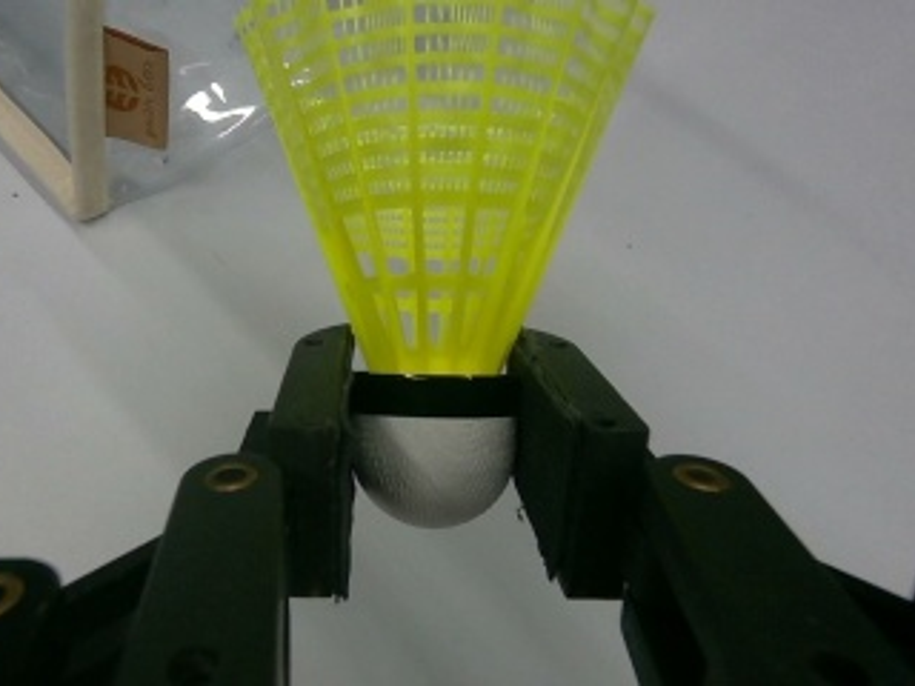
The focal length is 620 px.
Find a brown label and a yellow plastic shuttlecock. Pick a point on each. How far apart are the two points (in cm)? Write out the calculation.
Brown label: at (132, 87), depth ≈ 17.0 cm
Yellow plastic shuttlecock: at (438, 184), depth ≈ 8.2 cm
Gap across the image ≈ 9.0 cm
Depth gap = 17.0 - 8.2 = 8.8 cm
Distance = sqrt(gap across the image^2 + depth gap^2) = sqrt(9.0^2 + 8.8^2) = 12.6 cm
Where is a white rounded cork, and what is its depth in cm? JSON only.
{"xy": [433, 464], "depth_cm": 8.8}
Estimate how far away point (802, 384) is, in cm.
18.6
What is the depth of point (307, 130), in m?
0.085
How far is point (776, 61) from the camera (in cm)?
24.4
